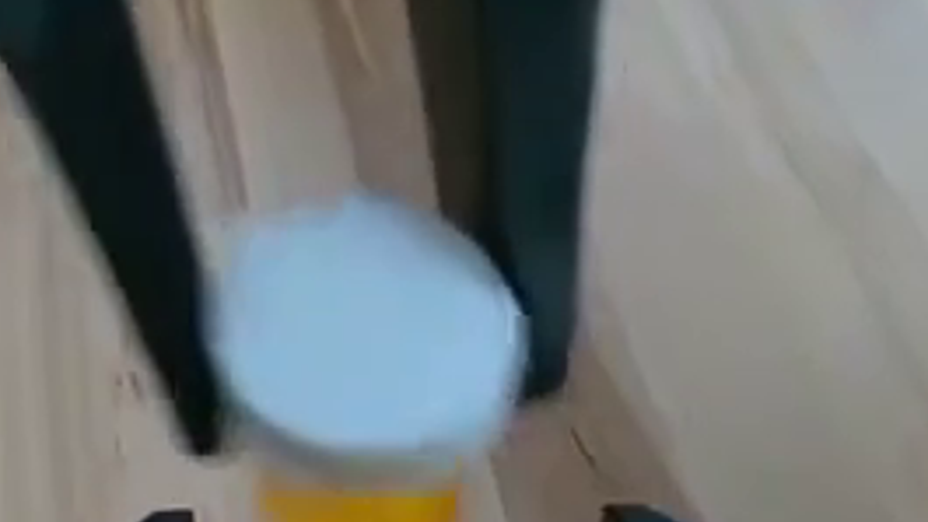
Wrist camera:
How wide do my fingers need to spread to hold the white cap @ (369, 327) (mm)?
26 millimetres
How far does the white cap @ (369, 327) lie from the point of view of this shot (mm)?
97 millimetres
